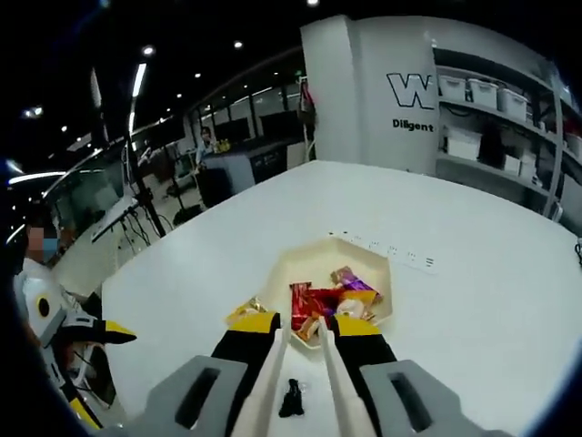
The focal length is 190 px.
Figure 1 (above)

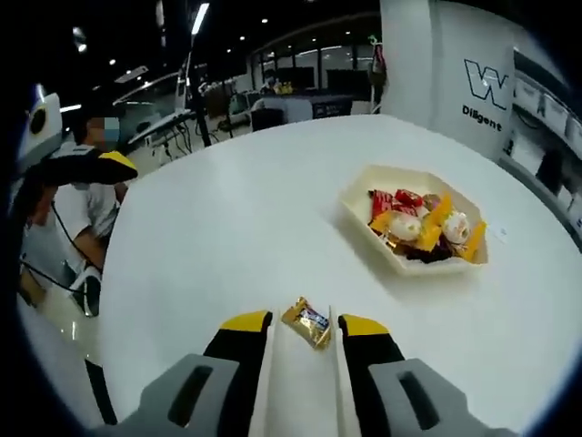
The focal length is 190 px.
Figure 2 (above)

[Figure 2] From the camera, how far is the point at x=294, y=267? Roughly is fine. roughly 7 inches
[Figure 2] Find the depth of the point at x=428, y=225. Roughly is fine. roughly 7 inches
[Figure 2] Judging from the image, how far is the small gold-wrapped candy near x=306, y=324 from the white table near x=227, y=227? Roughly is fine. roughly 6 inches
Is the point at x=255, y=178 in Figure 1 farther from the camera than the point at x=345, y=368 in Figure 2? yes
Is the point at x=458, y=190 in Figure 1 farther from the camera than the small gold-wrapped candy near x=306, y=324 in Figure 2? yes
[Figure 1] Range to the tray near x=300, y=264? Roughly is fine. roughly 14 inches
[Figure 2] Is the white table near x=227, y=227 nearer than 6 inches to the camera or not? no
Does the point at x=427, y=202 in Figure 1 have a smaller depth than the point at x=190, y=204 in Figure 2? no
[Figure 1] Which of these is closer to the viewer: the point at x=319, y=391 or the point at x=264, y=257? the point at x=319, y=391
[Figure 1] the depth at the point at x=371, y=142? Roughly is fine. roughly 91 inches
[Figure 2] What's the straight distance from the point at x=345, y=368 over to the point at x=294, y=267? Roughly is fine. roughly 5 inches
